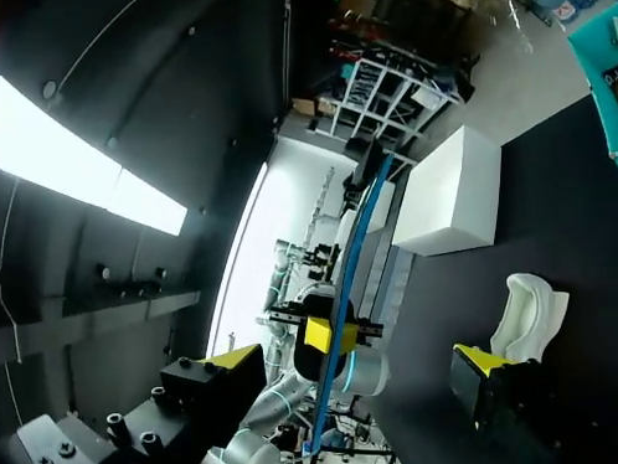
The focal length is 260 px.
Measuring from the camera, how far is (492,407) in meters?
0.05

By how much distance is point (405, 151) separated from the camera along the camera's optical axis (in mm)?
4551

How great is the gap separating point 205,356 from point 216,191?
3.26 meters

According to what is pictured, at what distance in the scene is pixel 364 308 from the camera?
1.46 metres

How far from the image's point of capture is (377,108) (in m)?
4.10

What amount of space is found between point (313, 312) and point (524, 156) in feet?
2.02

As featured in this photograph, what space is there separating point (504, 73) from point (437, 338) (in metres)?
2.71

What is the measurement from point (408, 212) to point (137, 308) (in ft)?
10.37

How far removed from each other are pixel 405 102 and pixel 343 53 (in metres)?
1.65

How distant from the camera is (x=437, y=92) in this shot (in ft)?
8.92

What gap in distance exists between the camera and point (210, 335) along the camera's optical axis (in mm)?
4572

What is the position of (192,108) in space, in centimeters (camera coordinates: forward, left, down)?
(315.6, 171.1, -174.3)

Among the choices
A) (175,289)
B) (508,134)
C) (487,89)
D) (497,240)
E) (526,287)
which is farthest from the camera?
(175,289)

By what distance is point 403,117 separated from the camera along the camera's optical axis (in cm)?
404.3

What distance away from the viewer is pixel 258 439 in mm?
426

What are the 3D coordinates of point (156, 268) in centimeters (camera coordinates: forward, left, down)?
(362.5, 245.2, 50.8)

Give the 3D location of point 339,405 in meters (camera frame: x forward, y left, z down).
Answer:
(1.971, -0.212, 1.553)

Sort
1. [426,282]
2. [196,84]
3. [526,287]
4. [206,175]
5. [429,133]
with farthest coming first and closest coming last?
1. [206,175]
2. [429,133]
3. [196,84]
4. [426,282]
5. [526,287]

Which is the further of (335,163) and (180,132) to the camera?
(335,163)

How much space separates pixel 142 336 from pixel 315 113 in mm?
5111

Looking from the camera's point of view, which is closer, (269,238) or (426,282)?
(426,282)

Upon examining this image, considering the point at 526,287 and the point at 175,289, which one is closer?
the point at 526,287

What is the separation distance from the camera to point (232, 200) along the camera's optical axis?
5.02 m
